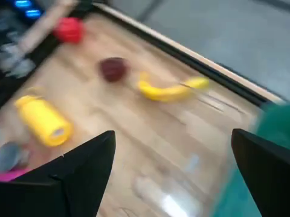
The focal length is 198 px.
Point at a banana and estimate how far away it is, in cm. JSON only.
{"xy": [169, 88], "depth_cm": 46.2}
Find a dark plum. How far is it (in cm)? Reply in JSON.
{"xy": [112, 68], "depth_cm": 51.1}
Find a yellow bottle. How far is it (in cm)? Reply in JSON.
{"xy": [43, 120], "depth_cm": 48.9}
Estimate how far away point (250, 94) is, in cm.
43.2
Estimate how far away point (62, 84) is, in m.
0.605
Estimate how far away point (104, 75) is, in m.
0.517
